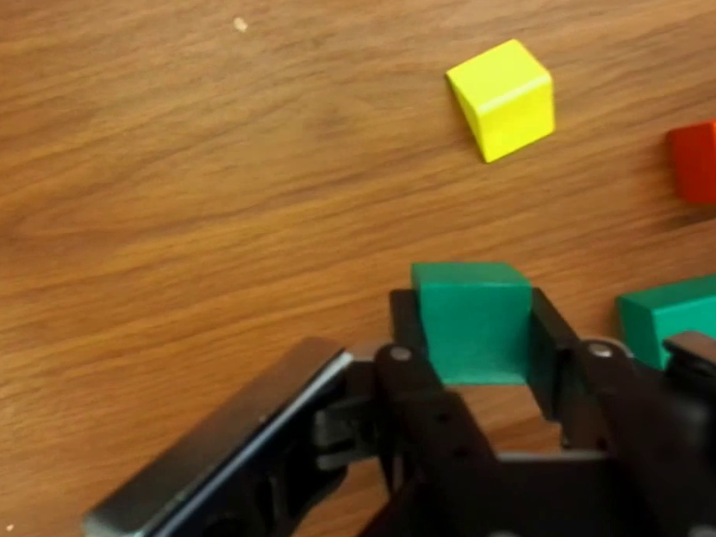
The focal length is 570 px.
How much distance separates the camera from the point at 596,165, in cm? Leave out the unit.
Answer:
22.5
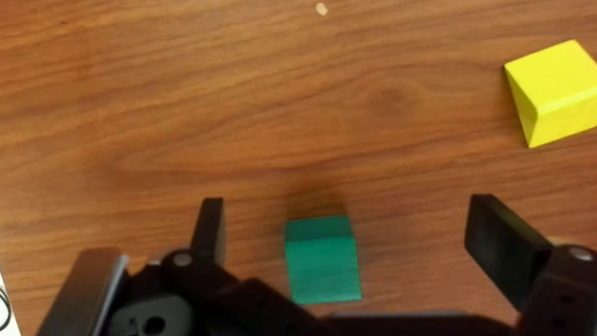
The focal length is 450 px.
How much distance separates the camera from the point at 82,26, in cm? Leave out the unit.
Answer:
20.4
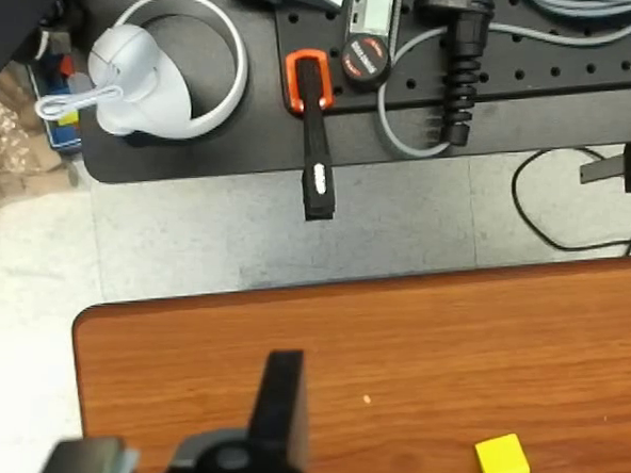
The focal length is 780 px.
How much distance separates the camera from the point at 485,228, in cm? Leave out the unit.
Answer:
130.5
